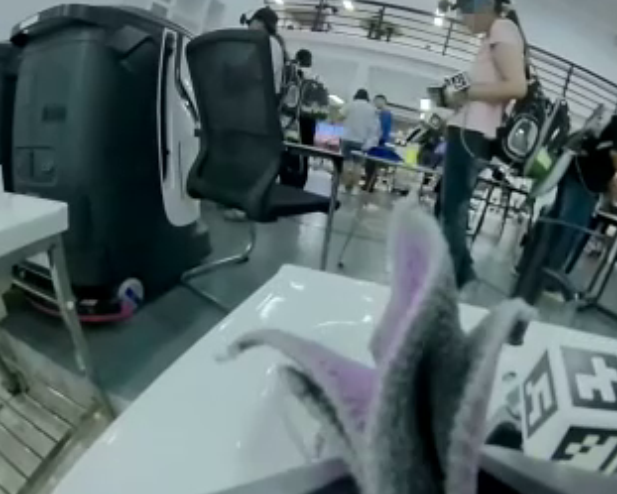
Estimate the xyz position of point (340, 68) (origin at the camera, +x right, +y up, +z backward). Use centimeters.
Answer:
(38.6, 324.0, -527.3)

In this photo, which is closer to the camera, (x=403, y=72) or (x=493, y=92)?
(x=493, y=92)

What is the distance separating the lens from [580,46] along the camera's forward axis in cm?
373.6

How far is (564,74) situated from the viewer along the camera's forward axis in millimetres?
4052

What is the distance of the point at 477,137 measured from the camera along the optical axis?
1.097 meters

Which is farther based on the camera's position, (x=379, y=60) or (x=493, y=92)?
(x=379, y=60)

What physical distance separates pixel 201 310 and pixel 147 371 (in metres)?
0.359

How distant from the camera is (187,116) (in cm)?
126.0

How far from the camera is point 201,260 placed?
1.540 m

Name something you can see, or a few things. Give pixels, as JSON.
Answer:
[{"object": "purple-grey cloth", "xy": [415, 373]}]

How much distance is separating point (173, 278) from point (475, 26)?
170.8cm

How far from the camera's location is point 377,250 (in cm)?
222.6

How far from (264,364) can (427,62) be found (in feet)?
18.809

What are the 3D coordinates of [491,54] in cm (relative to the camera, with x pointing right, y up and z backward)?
(67.4, 84.8, -101.5)

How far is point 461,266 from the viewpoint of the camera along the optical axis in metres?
1.333

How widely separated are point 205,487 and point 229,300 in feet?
3.949

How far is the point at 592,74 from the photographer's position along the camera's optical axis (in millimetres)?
3717

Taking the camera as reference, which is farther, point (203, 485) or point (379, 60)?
point (379, 60)
